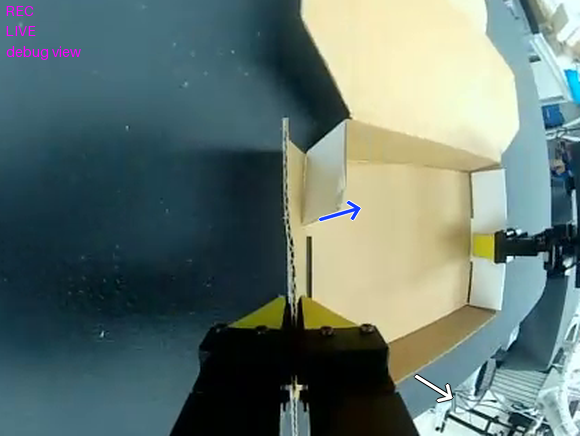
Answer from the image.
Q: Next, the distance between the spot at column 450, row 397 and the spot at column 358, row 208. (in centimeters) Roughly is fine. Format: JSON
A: {"estimate_cm": 188}
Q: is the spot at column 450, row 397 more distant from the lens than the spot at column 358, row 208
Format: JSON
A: {"estimate": true}
